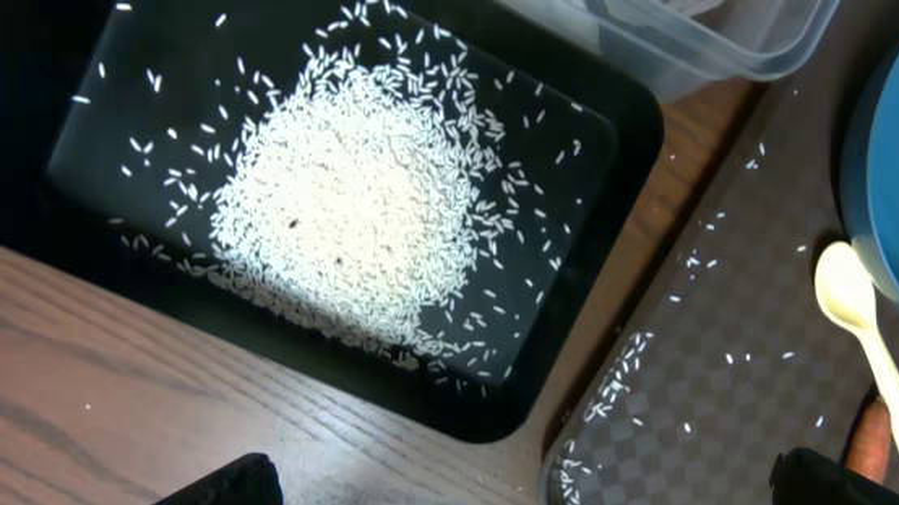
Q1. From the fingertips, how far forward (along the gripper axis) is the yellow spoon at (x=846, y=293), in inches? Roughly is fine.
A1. The axial distance from the jaws to the yellow spoon is 8 in.

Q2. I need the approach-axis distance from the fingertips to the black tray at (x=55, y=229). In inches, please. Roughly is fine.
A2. Measured along the approach axis, the fingertips are short of the black tray at (x=55, y=229) by 6 in.

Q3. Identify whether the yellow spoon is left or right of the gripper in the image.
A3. Horizontally, the yellow spoon is offset from the gripper to the right.

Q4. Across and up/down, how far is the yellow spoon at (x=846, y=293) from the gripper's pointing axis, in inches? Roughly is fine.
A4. Aligning the claw with the yellow spoon at (x=846, y=293) in the end effector's frame takes 7 in to the right and 2 in down.

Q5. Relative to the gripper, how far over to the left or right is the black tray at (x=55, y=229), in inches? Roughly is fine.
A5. In the left-right direction, the black tray at (x=55, y=229) is displaced from the claw by 9 in to the left.

